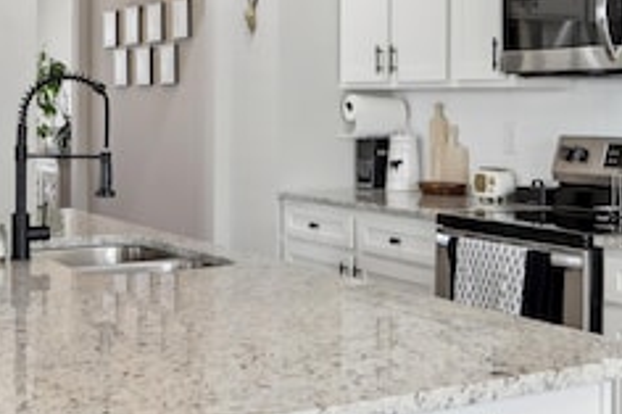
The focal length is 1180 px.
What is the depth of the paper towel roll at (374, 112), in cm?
535.5
